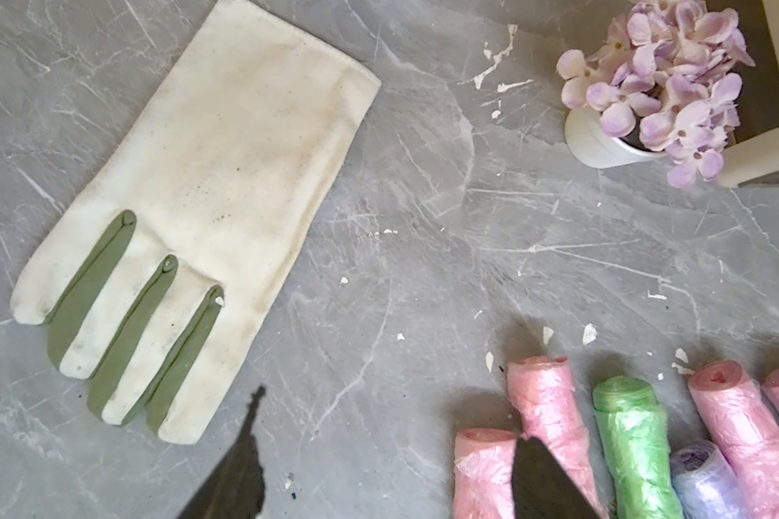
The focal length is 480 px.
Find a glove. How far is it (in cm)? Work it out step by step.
Pixel: (207, 191)
Opposite edges: (101, 168), (287, 272)
Apparent size = √((287 − 101)² + (272 − 168)²) = 213 px
Actual size ≈ 13.3 cm
Depth = focal length × actual size ÷ apparent size = 480 × 13.3 ÷ 213 = 30.0 cm
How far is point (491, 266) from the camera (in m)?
0.327
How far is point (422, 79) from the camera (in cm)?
35.3
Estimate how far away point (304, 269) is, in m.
0.315
